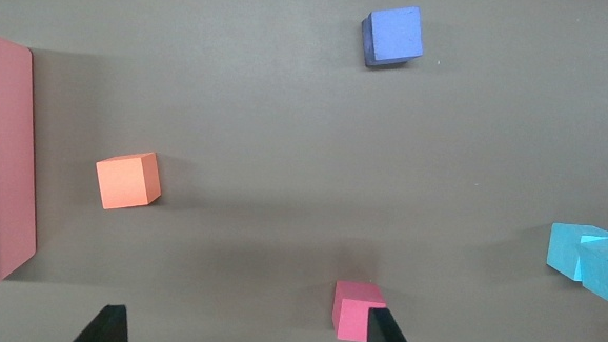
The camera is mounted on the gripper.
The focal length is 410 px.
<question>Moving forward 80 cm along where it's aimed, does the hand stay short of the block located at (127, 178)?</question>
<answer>No</answer>
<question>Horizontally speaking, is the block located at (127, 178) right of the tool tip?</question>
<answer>No</answer>
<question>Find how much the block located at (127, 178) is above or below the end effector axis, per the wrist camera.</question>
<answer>1.0 cm up</answer>
